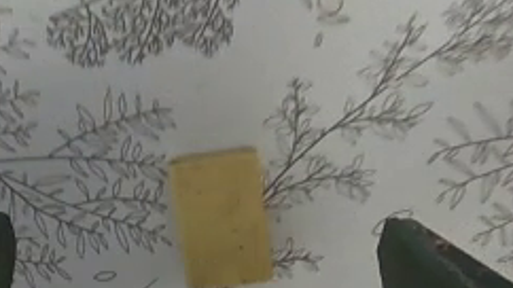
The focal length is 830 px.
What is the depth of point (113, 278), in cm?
21.7
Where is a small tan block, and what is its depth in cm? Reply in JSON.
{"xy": [215, 185], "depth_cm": 20.0}
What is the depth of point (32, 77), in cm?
21.1
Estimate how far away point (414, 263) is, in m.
0.127
